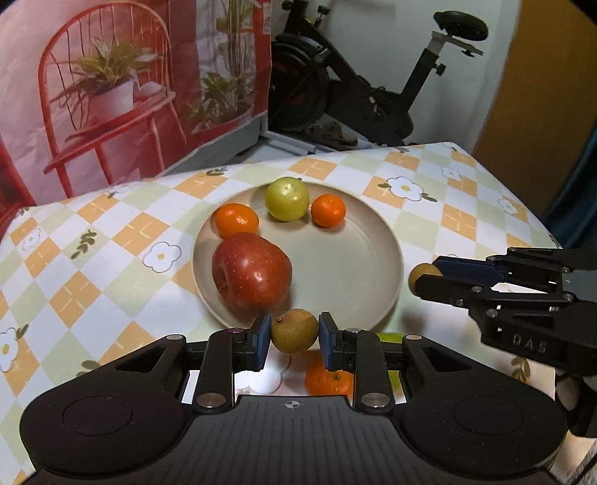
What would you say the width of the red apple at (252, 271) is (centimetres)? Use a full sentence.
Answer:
The true width of the red apple at (252, 271) is 6.2cm.
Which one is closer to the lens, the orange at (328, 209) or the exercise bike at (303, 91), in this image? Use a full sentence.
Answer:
Measured from the camera, the closer of the orange at (328, 209) and the exercise bike at (303, 91) is the orange.
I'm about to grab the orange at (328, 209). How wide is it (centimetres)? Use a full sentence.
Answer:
Measured across, the orange at (328, 209) comes to 3.7cm.
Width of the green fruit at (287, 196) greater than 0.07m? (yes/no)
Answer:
no
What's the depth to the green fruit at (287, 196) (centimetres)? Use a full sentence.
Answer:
The green fruit at (287, 196) appears at a camera distance of 28.1cm.
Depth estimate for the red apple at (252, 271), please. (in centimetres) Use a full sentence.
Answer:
The depth of the red apple at (252, 271) is 20.1cm.
